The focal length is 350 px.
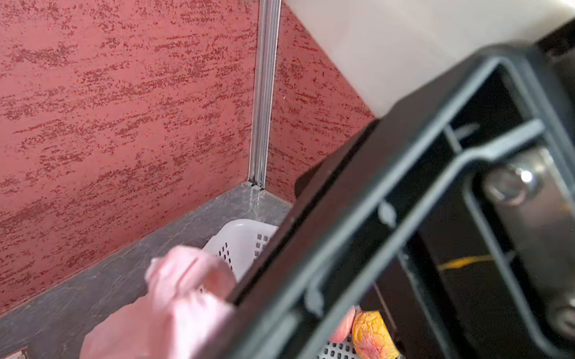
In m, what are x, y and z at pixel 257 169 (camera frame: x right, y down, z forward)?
(-0.081, -0.022, 0.912)

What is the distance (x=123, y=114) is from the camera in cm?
55.2

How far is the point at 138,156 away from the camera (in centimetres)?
60.2

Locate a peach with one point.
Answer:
(376, 341)

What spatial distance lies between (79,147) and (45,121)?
0.06 meters

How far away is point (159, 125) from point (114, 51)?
0.474 feet

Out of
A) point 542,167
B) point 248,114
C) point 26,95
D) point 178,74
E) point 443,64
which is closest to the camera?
point 542,167

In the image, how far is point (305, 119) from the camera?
0.81 metres

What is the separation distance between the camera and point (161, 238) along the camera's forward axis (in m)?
0.66

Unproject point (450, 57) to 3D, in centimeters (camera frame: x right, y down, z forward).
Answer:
(3.6, -2.5, 8.2)

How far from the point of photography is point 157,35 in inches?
22.15

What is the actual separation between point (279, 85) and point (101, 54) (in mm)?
410

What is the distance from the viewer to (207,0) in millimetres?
630

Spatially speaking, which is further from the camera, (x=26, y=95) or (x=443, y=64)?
(x=26, y=95)

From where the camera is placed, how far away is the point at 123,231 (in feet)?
2.06

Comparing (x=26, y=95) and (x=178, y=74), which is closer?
(x=26, y=95)

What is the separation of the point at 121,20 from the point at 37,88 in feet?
0.49

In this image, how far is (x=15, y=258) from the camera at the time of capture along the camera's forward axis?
481 mm
